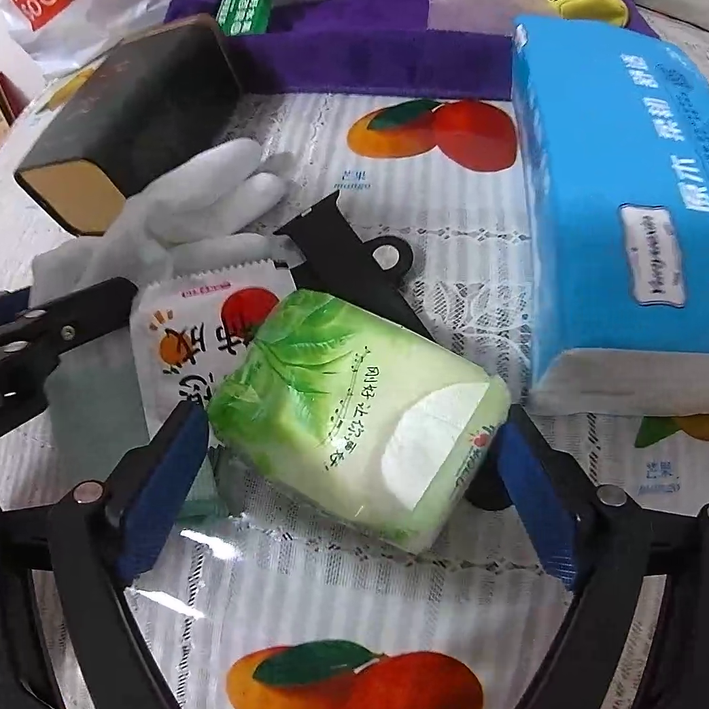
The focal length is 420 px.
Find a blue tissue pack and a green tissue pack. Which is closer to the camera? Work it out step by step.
Blue tissue pack: at (654, 202), depth ≈ 8.5 cm
Green tissue pack: at (362, 426), depth ≈ 10.6 cm
Depths: 8.5 < 10.6
Closer: blue tissue pack
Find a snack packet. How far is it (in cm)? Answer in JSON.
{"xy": [199, 331], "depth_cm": 13.8}
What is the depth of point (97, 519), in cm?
6.1
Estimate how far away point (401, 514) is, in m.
0.093
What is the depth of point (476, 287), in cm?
14.9
